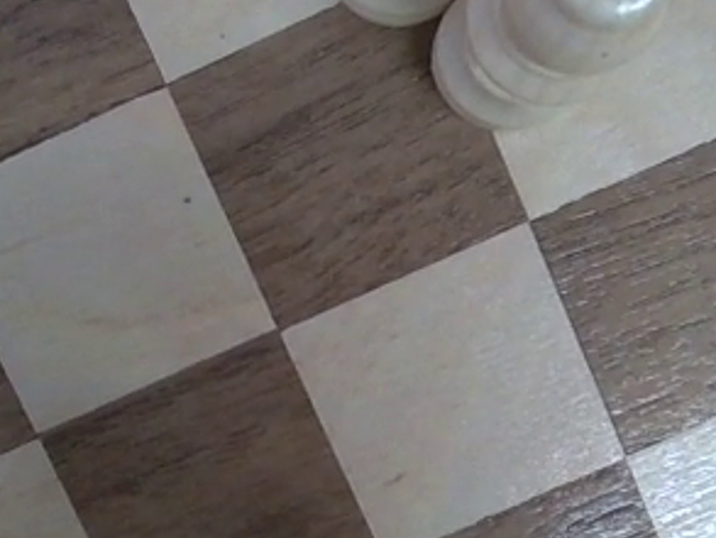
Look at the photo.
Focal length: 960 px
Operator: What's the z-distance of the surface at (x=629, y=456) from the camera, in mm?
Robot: 110 millimetres
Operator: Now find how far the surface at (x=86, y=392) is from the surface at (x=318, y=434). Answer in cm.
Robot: 2.7 centimetres
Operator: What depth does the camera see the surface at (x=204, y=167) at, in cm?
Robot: 10.8 centimetres
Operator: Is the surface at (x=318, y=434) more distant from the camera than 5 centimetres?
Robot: yes
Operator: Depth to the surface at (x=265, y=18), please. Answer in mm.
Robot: 107 millimetres
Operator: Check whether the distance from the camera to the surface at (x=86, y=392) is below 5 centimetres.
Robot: no
